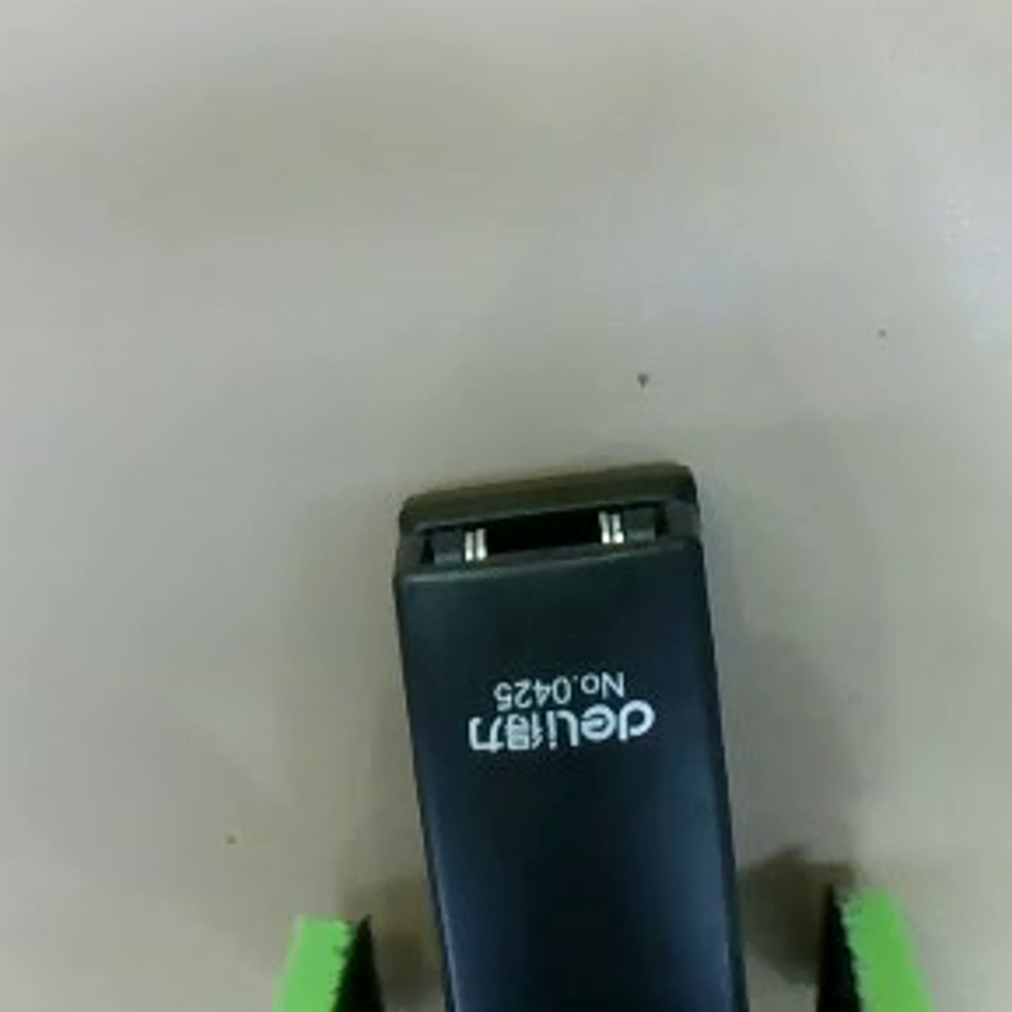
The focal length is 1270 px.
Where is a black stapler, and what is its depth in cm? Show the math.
Pixel: (569, 863)
Opposite edges: (444, 954), (740, 925)
Span in the image = √((740 - 444)² + (954 - 925)²) = 297 px
Physical span ≈ 2.8 cm
Depth = focal length · physical span / span in the image = 1270 · 2.8 / 297 = 12.0 cm
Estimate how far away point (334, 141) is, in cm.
13.4
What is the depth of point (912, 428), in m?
0.14
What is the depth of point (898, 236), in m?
0.13
